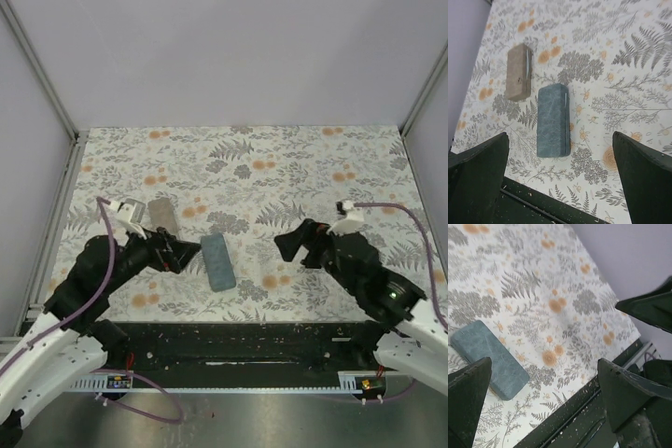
From where the picture was taken, the case at pixel (505, 372) is about 13.3 in away.
Of the spot at pixel (468, 388) and the spot at pixel (509, 338), the one sitting further away is the spot at pixel (509, 338).
The camera sees the spot at pixel (492, 402) at a depth of 13.2 in.
The spot at pixel (503, 386) appears at a camera distance of 12.8 in.
Measured from the camera, the spot at pixel (493, 291) sits behind the spot at pixel (449, 306) by 3.2 in.
In the real scene, the spot at pixel (509, 338) and the case at pixel (505, 372) are separated by 3.9 in, point to point.
From where the picture was taken, the spot at pixel (603, 390) is about 5.3 in away.
